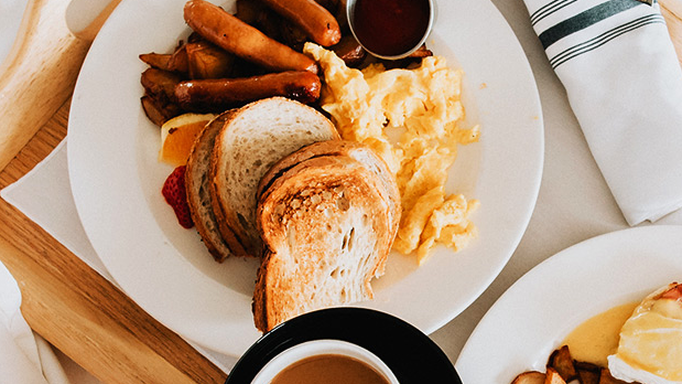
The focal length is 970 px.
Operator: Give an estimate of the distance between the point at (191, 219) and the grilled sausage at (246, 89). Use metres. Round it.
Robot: Roughly 0.09 m
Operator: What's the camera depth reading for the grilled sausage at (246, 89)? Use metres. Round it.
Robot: Roughly 0.61 m
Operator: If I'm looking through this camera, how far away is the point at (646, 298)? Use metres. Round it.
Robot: Roughly 0.61 m
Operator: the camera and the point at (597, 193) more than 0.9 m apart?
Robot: No
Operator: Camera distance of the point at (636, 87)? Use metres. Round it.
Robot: Roughly 0.63 m
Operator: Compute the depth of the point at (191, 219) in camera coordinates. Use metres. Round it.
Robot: Roughly 0.63 m
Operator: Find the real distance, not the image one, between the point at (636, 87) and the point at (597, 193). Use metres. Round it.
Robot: Roughly 0.07 m
